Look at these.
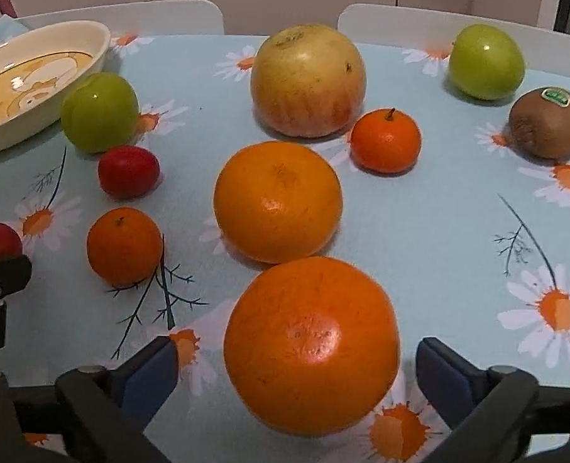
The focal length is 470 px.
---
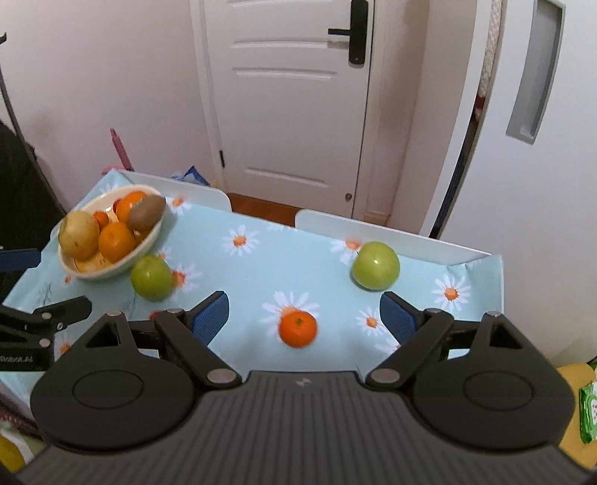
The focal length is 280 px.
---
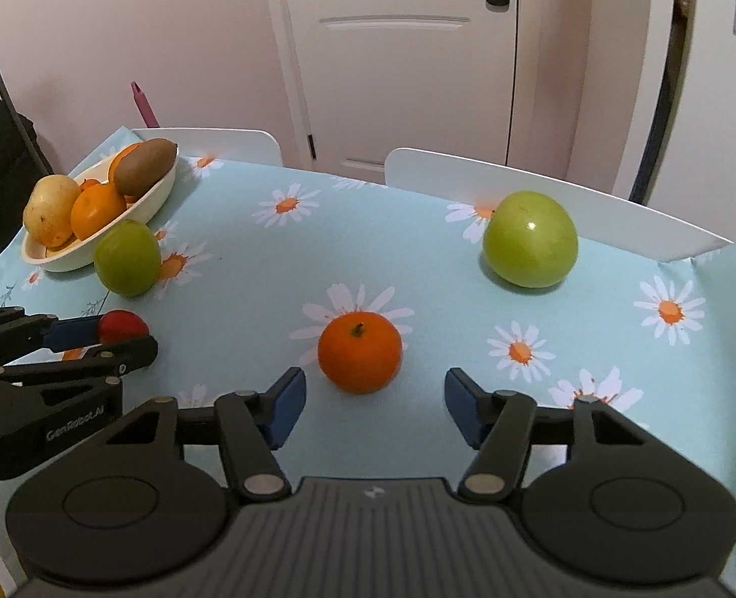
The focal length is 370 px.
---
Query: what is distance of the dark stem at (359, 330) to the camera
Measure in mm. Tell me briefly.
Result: Looks like 166 millimetres.
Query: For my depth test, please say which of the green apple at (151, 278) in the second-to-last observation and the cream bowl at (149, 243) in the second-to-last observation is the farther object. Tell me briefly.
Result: Looks like the cream bowl.
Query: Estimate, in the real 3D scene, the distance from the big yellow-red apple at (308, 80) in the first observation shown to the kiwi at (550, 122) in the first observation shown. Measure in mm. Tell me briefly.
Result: Close to 144 millimetres.
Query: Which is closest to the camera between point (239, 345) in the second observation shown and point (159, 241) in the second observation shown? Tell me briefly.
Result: Point (239, 345) in the second observation shown.
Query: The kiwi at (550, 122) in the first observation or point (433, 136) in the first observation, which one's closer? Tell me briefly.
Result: The kiwi at (550, 122) in the first observation, it seems.
